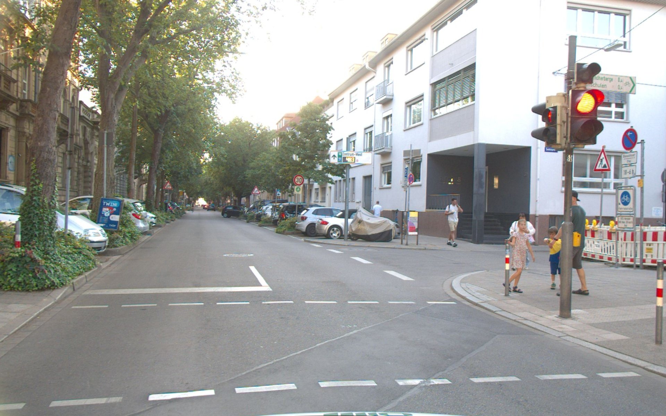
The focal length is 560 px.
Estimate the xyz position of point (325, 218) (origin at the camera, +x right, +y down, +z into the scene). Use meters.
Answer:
(-0.57, 0.62, 25.53)

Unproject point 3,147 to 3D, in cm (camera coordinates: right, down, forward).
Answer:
(-1537, -252, 2572)

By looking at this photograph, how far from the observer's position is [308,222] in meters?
27.7

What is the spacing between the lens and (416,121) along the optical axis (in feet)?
102

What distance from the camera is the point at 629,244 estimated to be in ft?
52.0

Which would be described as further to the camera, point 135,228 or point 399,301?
point 135,228

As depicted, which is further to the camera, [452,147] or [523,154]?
[452,147]

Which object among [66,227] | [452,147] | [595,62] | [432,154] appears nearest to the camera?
[595,62]

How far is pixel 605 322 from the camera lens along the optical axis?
7.81 meters

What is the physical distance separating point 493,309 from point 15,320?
267 inches

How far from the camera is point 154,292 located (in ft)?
31.0

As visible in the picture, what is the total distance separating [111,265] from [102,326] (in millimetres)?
6896

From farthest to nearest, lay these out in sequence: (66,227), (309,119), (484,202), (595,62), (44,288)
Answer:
1. (309,119)
2. (484,202)
3. (66,227)
4. (44,288)
5. (595,62)

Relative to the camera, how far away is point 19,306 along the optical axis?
7715mm

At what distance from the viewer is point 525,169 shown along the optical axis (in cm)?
2449

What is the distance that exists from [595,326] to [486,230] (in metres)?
18.4

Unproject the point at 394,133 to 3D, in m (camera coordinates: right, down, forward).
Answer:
(3.36, -4.10, 33.76)

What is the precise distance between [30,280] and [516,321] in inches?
291

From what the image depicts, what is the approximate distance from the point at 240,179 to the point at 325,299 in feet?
181

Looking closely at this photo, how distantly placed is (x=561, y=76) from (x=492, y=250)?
8.72 meters

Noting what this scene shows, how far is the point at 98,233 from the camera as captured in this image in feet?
44.4

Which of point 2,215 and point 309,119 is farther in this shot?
point 309,119

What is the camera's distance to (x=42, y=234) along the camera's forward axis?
9950mm
